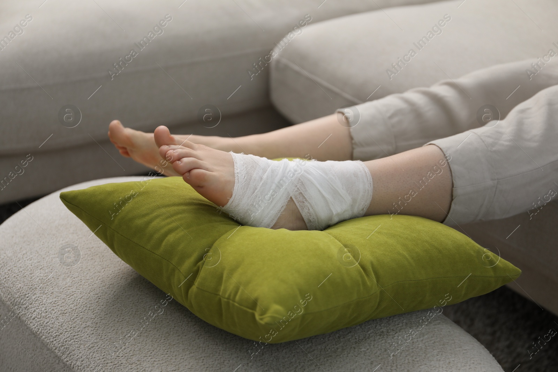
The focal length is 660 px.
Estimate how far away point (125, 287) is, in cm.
81.9
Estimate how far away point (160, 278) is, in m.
0.773
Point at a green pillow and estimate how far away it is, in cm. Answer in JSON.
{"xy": [284, 260], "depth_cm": 71.1}
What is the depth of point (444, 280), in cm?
77.6
